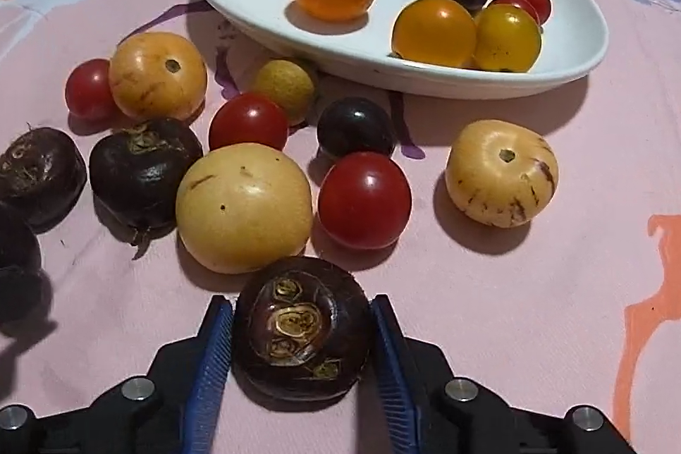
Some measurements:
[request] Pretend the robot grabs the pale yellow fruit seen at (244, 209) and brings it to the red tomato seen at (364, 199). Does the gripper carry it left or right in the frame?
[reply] right
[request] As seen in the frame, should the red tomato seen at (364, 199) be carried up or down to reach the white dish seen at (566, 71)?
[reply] up
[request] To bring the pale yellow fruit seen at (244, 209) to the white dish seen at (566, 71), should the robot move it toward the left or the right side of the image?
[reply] right
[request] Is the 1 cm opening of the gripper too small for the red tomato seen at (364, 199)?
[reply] yes
